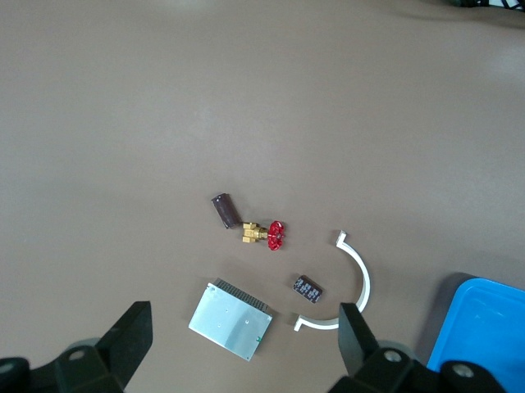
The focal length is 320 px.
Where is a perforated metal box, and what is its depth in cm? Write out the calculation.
Pixel: (232, 318)
Edge pixels: (200, 301), (262, 335)
Apparent size = sqrt((262 - 200)^2 + (335 - 301)^2) = 71 px
Real size: about 12.8 cm
Distance = focal length * real size / apparent size = 320 * 12.8 / 71 = 57.7 cm
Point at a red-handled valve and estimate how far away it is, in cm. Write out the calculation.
Pixel: (276, 231)
Edge pixels: (276, 221), (276, 250)
Apparent size = 250 - 221 = 29 px
Real size: about 5.1 cm
Distance = focal length * real size / apparent size = 320 * 5.1 / 29 = 56.3 cm
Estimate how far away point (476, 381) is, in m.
0.090
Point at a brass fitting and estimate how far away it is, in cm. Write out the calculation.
Pixel: (254, 232)
Edge pixels: (244, 232), (267, 232)
Apparent size = 267 - 244 = 23 px
Real size: about 4.3 cm
Distance = focal length * real size / apparent size = 320 * 4.3 / 23 = 59.8 cm
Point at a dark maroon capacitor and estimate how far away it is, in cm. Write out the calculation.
Pixel: (223, 204)
Edge pixels: (219, 195), (234, 225)
Apparent size = sqrt((234 - 219)^2 + (225 - 195)^2) = 34 px
Real size: about 6.2 cm
Distance = focal length * real size / apparent size = 320 * 6.2 / 34 = 58.4 cm
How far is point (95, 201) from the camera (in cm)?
63.7
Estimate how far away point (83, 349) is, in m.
0.111
